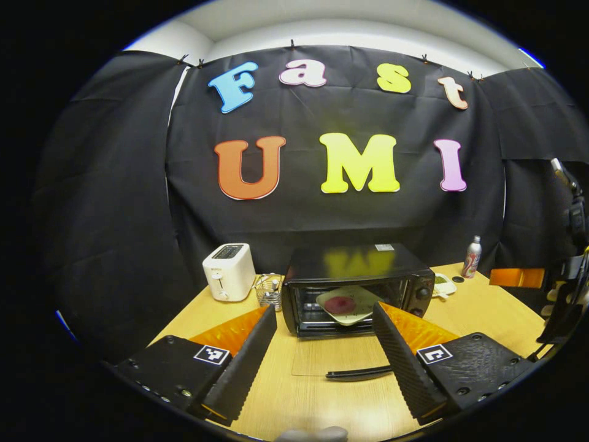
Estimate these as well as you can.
Q1. Find the distance between the spot at (x=223, y=236) and the camera.
A1. ~79.9cm.

Q2. Tell me if the spot at (x=329, y=259) is nearer to the camera than 90cm. Return a boolean.
A2. True

Q3. Of the spot at (x=388, y=164) and the spot at (x=353, y=329), which one is farther from the camera?
A3. The spot at (x=388, y=164).

Q4. How far off is the spot at (x=485, y=293) from whoever took this picture?
A4. ~36.5cm.

Q5. Is the spot at (x=206, y=232) more distant from the camera than 40cm? Return a boolean.
A5. True

Q6. I'd like the distance from the camera to the spot at (x=417, y=361).
A6. ~5.2cm.

Q7. Next, the distance between the spot at (x=206, y=232) and the spot at (x=223, y=236).
A7. ~8.5cm.

